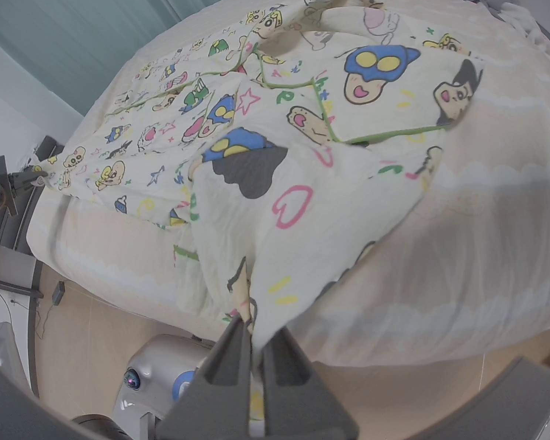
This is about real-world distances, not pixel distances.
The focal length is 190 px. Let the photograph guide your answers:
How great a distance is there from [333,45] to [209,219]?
22.3 cm

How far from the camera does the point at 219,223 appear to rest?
0.280 ft

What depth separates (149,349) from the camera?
287 mm

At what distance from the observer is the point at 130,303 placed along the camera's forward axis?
0.144 m

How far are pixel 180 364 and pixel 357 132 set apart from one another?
0.406 meters

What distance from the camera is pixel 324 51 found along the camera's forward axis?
0.518 ft

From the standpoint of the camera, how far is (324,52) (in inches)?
6.20

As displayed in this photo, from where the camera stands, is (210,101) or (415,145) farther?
(210,101)

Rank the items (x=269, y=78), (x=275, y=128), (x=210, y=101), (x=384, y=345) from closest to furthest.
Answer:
(x=384, y=345)
(x=275, y=128)
(x=269, y=78)
(x=210, y=101)

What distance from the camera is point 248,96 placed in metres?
0.144

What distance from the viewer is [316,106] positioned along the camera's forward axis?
128 millimetres

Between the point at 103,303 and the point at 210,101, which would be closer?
the point at 210,101

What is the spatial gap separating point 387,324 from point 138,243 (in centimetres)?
17.9

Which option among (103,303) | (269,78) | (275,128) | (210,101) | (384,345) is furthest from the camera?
(103,303)

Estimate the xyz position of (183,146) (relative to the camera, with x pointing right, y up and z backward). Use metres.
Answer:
(-0.082, 0.066, -0.153)

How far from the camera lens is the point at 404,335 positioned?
77mm

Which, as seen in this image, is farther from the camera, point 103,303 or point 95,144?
point 103,303

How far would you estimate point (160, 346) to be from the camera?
288mm

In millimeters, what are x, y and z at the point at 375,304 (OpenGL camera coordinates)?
(48, -39, -82)

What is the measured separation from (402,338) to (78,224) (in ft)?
1.198

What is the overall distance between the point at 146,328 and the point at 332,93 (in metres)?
0.880

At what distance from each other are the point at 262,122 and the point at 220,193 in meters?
0.056

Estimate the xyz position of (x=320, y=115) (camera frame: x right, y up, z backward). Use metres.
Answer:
(0.034, 0.074, -0.126)
